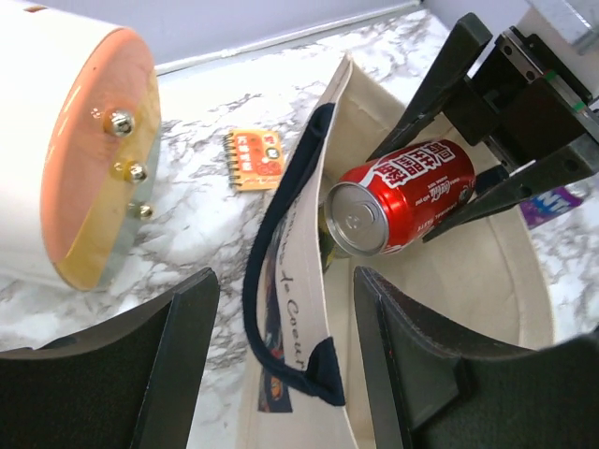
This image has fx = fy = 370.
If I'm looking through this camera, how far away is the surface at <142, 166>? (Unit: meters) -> 0.353 meters or so.
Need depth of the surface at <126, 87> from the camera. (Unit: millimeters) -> The depth is 303 millimeters.
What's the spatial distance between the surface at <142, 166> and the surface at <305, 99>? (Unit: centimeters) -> About 36.5 centimeters.
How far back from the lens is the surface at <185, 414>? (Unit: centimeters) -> Roughly 10.6 centimeters.
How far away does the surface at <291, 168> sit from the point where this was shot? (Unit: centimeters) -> 32.5 centimeters.
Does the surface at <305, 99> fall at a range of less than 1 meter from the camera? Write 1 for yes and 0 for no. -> 1
